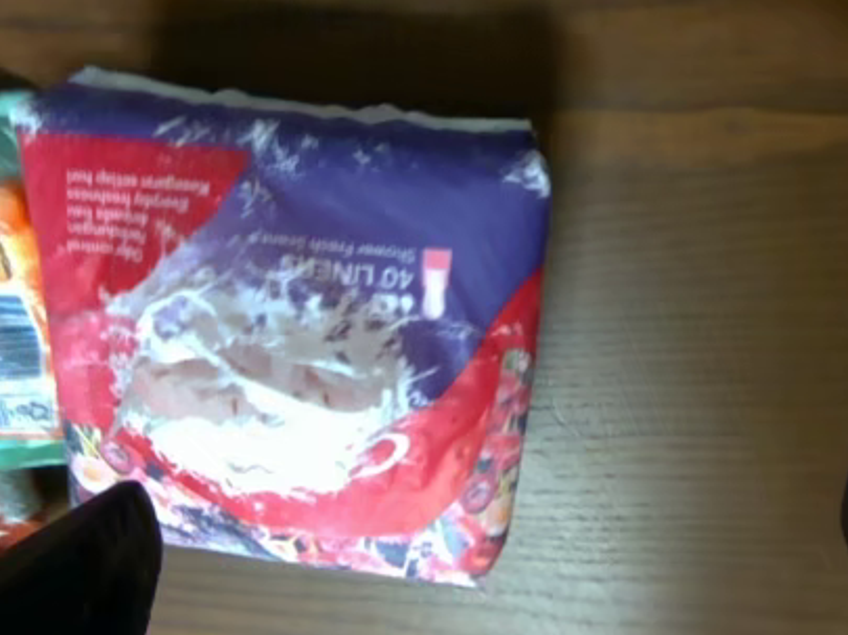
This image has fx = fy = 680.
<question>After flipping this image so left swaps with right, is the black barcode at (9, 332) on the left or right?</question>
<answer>Right</answer>
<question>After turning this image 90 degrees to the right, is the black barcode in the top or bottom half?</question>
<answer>Top</answer>
